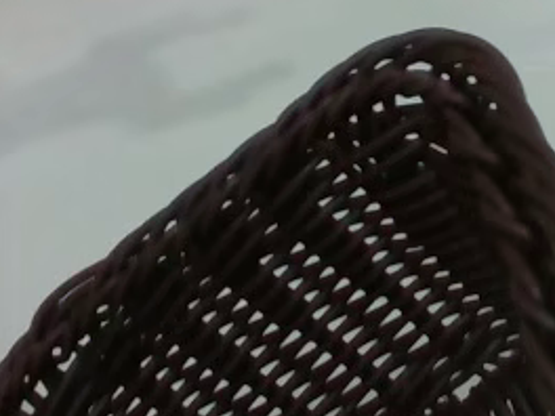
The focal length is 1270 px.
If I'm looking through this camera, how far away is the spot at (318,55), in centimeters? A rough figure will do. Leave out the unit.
71
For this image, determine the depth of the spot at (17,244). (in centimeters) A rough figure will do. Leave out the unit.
62
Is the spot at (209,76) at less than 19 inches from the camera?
No.
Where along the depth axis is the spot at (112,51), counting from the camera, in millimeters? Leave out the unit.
736
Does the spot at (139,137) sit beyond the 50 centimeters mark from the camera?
Yes.
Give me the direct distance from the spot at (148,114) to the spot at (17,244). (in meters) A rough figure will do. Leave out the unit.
0.11
